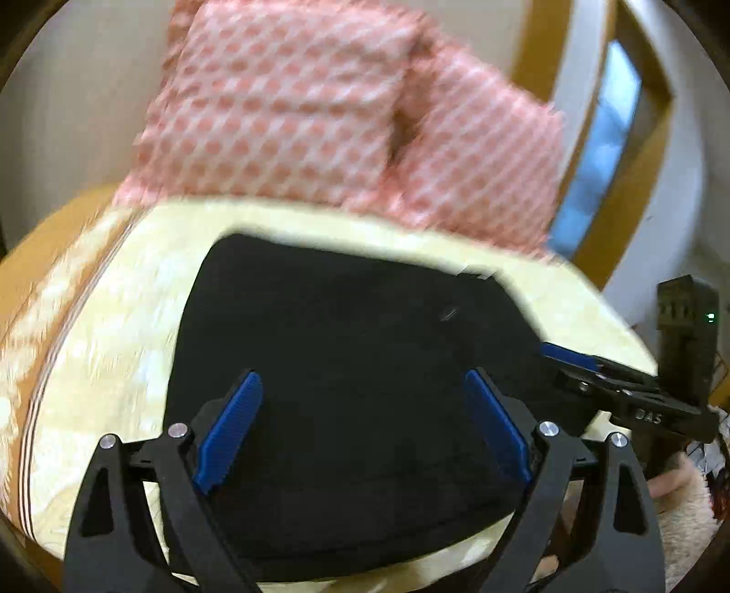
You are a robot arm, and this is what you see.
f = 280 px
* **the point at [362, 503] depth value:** 11.0 cm
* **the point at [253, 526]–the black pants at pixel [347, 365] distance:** 11.6 cm
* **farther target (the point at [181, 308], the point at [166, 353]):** The point at [181, 308]
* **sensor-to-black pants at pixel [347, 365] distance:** 17.9 cm
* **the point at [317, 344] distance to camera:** 18.6 cm
